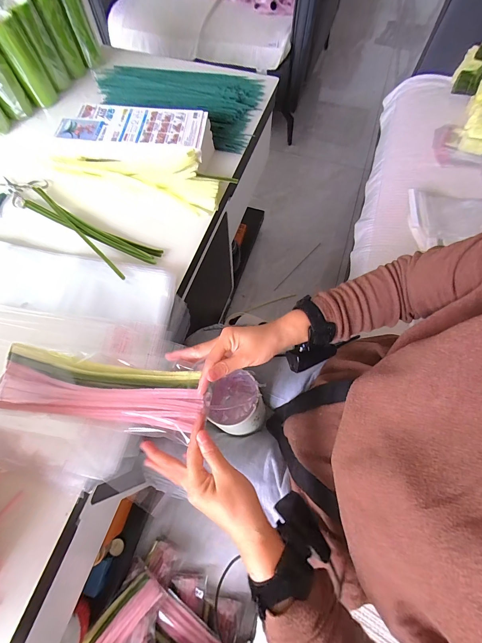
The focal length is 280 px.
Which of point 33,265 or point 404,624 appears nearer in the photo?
point 404,624

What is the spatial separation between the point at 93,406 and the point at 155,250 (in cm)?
27.8

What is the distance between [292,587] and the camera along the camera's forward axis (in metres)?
0.26

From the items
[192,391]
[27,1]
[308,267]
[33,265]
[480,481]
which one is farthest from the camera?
[308,267]

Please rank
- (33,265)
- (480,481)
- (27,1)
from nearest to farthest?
(480,481), (33,265), (27,1)

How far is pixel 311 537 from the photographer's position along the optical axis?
12.41 inches

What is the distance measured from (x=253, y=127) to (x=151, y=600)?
3.734 feet

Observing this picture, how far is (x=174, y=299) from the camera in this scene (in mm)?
467

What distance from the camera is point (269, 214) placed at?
1286mm

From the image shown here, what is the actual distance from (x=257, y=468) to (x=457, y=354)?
367mm

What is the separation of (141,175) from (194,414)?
45.2cm

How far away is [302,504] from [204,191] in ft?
1.71

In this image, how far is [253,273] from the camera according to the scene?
1127 millimetres

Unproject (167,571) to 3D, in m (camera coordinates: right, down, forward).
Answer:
(-0.196, 0.662, 0.754)

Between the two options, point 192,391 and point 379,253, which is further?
point 379,253

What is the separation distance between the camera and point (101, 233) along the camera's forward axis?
0.52 m

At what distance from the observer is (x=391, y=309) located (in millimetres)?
380

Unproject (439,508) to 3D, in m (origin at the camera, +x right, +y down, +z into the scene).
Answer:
(0.132, 0.125, 0.189)

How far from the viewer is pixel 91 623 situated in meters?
0.64

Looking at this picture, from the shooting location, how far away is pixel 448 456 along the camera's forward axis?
211 mm

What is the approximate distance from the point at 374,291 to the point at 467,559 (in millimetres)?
281

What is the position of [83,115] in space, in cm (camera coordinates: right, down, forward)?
(-32.5, -42.3, 58.5)

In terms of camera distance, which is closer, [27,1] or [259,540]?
[259,540]
